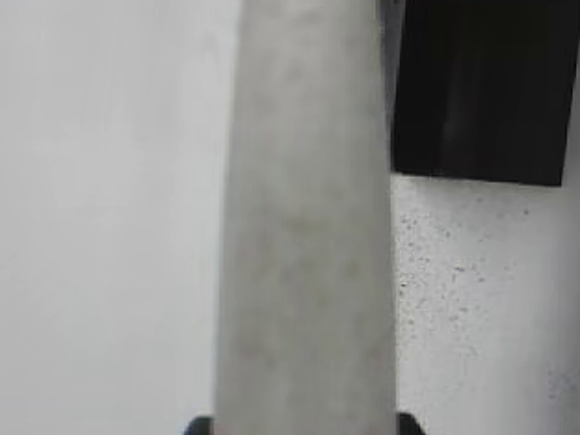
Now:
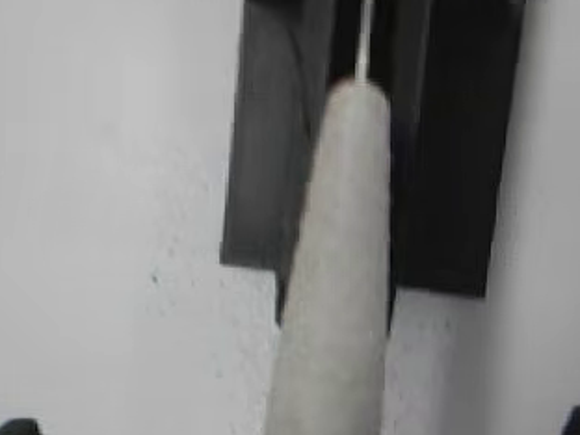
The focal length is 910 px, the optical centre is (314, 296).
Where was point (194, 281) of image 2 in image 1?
hidden
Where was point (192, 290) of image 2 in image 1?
hidden
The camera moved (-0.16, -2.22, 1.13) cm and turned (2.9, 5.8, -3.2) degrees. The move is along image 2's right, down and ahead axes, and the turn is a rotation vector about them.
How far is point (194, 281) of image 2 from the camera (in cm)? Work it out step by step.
Same point in image 1: hidden, so can't triangulate
Depth ≈ 28.6 cm
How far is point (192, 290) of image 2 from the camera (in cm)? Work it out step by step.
Same point in image 1: hidden, so can't triangulate
Depth ≈ 28.7 cm
